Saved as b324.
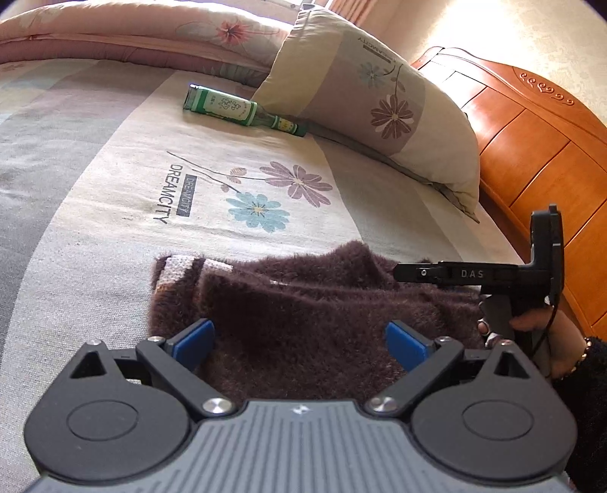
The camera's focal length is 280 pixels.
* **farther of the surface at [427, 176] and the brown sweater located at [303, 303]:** The surface at [427, 176]
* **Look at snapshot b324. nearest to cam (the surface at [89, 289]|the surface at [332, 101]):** The surface at [89, 289]
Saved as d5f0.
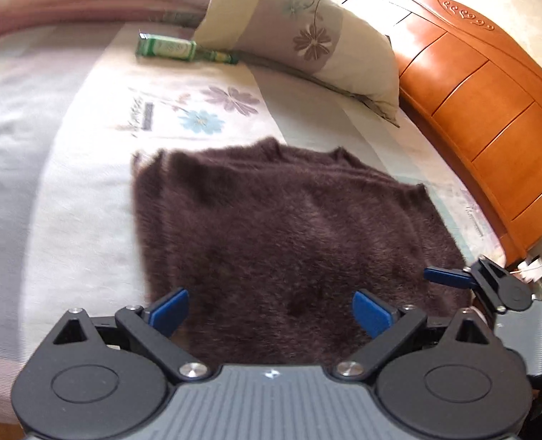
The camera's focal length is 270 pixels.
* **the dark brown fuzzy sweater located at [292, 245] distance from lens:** 24.6 centimetres
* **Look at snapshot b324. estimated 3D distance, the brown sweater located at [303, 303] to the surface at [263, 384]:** 6.0 centimetres
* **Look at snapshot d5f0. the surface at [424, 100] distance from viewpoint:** 89.9 centimetres
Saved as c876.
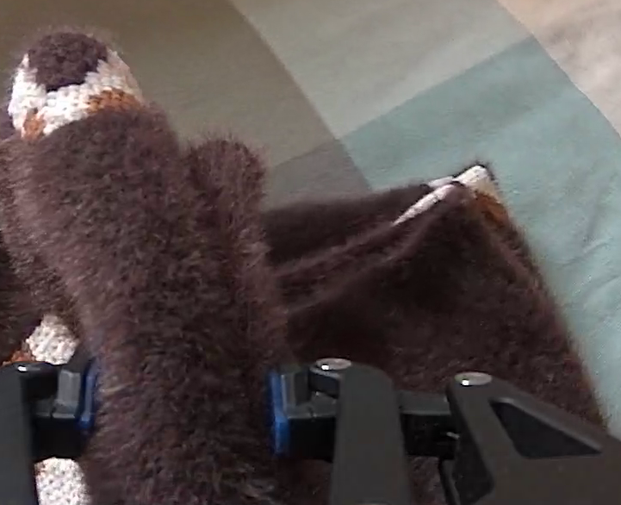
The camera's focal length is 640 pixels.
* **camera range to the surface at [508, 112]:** 31.0 centimetres
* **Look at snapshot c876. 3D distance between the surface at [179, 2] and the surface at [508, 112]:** 18.7 centimetres
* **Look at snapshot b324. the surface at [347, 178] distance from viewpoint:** 47.2 centimetres
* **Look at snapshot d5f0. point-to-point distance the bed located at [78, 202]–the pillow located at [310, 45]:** 63.2 centimetres
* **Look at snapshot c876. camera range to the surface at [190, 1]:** 33.6 centimetres
